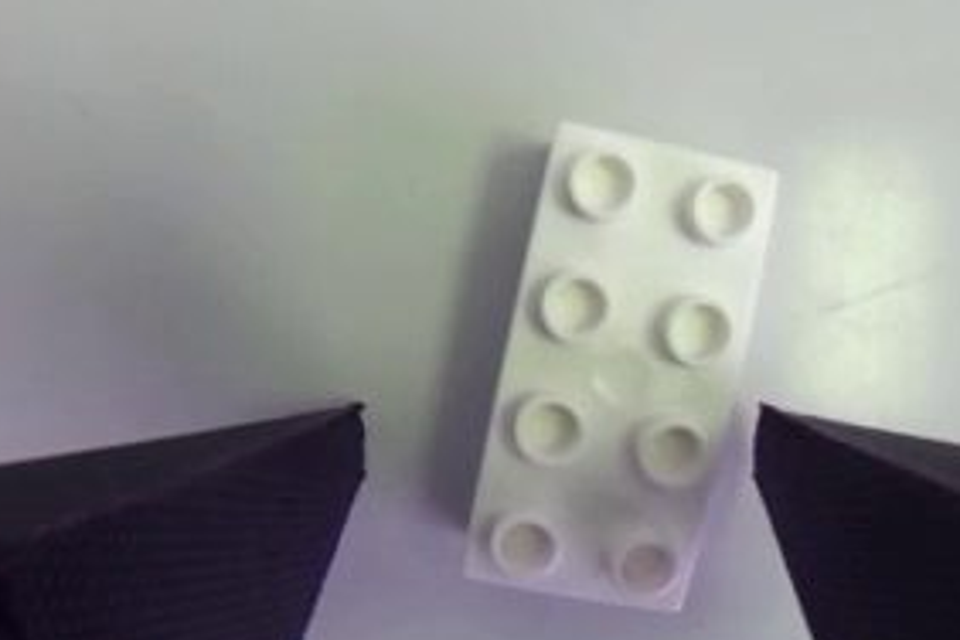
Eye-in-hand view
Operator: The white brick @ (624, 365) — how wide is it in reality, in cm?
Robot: 3.3 centimeters
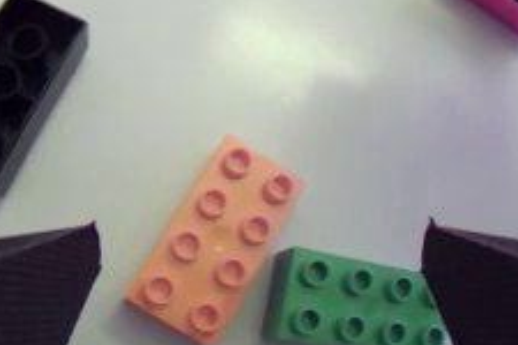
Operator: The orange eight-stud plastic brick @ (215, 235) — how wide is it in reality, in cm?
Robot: 3.2 centimeters
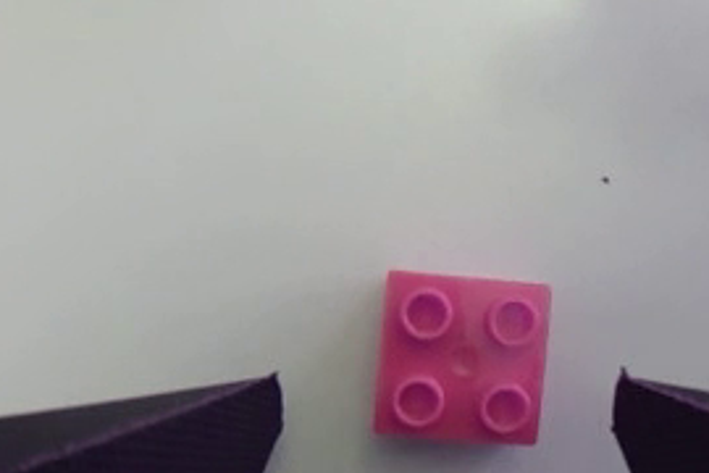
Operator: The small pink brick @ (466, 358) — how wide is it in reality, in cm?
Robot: 3.1 centimeters
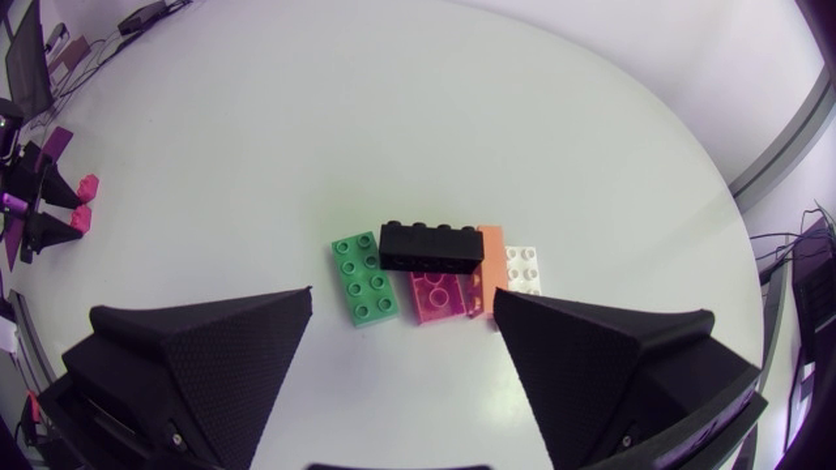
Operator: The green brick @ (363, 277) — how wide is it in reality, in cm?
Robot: 3.1 centimeters
